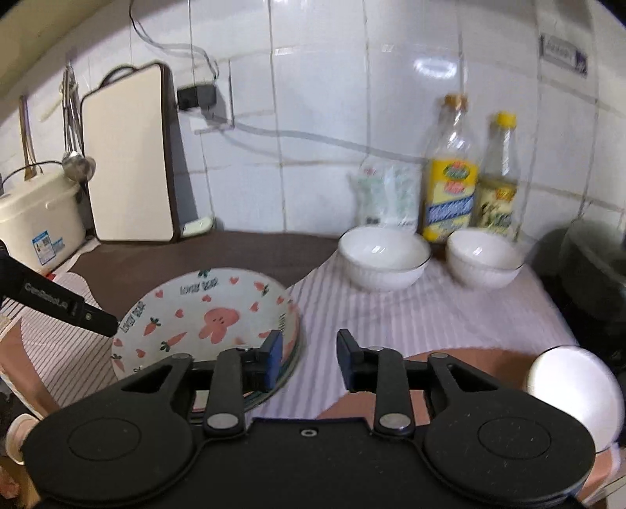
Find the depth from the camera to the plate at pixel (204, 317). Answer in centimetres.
Roughly 32.0 centimetres.
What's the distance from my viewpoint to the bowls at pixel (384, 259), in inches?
About 15.8 inches from the camera.
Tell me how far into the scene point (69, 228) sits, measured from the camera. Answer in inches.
Estimated at 20.5 inches.
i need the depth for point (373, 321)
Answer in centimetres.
Depth: 33.4 centimetres.
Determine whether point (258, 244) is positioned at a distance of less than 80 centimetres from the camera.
yep
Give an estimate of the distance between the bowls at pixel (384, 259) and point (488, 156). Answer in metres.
Roughly 0.242 metres.
